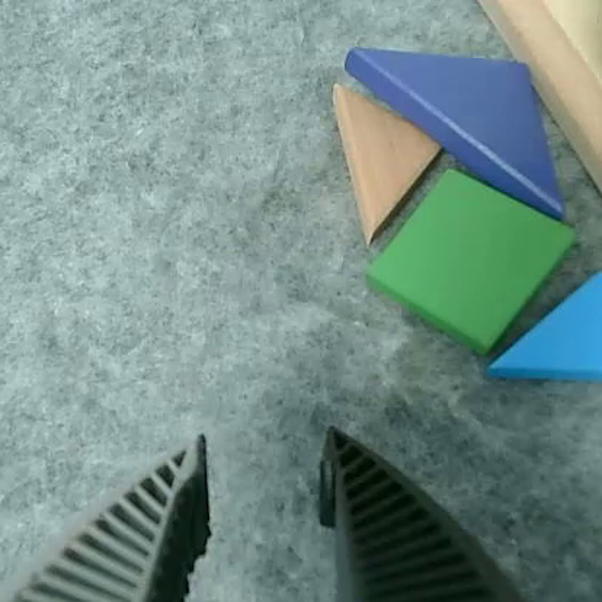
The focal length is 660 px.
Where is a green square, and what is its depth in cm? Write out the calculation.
Location: (471, 255)
Edge pixels: (423, 317), (513, 199)
Apparent size = sqrt((513 - 423)^2 + (317 - 199)^2) = 148 px
Real size ≈ 3.4 cm
Depth = focal length * real size / apparent size = 660 * 3.4 / 148 = 15.2 cm
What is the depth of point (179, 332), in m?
0.168
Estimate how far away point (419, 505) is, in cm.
10.4
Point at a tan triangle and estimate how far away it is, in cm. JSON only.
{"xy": [387, 151], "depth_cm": 16.4}
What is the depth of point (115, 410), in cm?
16.7
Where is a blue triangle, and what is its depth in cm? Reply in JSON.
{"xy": [474, 105], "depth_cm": 15.8}
